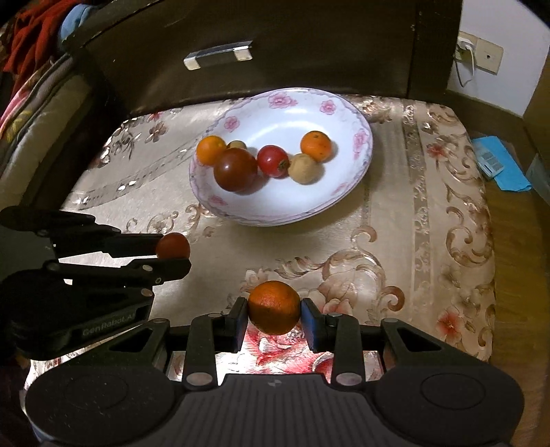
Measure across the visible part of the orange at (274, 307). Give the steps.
Actual size ~ 3.0 cm
Endpoints: (274, 280), (274, 335)
Size in the image = 335 - 280 = 55 px
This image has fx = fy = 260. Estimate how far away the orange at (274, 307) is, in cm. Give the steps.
Distance = focal length * actual size / size in the image = 260 * 3.0 / 55 = 14.2 cm
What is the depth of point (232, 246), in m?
0.23
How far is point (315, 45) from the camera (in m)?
0.22
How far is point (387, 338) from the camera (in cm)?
7.4
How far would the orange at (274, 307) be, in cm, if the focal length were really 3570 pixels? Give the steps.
Distance = focal length * actual size / size in the image = 3570 * 3.0 / 55 = 194.7 cm
